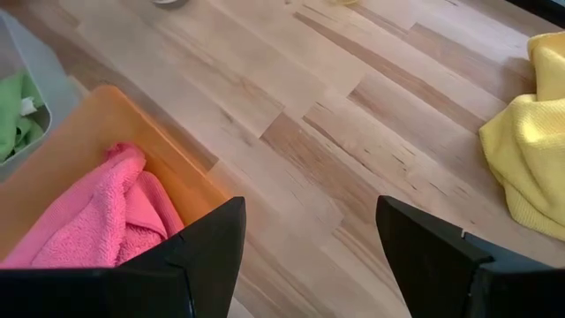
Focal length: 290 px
1. How much higher or lower than the tool line is the pink towel seen at (112, 216), as seen by the wrist camera? Reply in plain English.
You need 6.9cm down.
2. Could you tell me how far to the left or right the pink towel seen at (112, 216) is from the fingers? Reply in plain English.
Looks like 15.3cm left.
3. How much reach is still needed along the approach axis to get level with the green towel seen at (20, 129)? Reply in plain English.
Around 20.9cm to go.
4. Estimate how much forward motion is left before the fingertips draw level with the pink towel seen at (112, 216). Reply in plain English.
10.5cm or so.
5. Estimate how far the green towel seen at (20, 129) sits to the left or right of the gripper tips. Reply in plain English.
Around 30.5cm left.
6. Do you know how far the fingertips are from the yellow towel seen at (523, 135)? Reply in plain English.
About 21.8cm from the yellow towel seen at (523, 135).
